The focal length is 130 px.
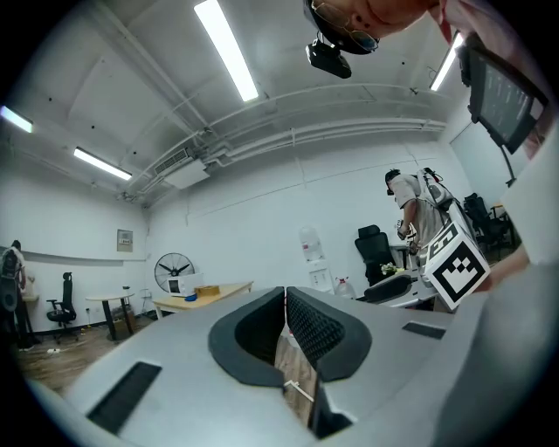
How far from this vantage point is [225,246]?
7.441 feet

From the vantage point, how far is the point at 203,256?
231.3 centimetres

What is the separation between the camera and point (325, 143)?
2.330 meters

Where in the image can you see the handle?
[298, 389]

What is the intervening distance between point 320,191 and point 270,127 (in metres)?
1.635

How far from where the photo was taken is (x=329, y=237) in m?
1.976

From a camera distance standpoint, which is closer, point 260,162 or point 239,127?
point 239,127

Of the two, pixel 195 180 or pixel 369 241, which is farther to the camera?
pixel 195 180

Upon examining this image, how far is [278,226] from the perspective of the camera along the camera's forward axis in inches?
85.13

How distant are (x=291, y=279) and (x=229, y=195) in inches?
75.40

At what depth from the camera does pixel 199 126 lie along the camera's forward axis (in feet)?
6.017

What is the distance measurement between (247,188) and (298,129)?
4.439 ft

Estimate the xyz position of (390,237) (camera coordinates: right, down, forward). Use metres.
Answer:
(1.752, 0.239, 1.781)

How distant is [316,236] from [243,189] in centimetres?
159.9

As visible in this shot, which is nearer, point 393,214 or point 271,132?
point 393,214

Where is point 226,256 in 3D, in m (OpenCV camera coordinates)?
(-0.999, 0.595, 2.231)

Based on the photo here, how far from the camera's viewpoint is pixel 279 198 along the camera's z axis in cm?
225.8

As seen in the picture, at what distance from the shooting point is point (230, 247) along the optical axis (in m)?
2.250
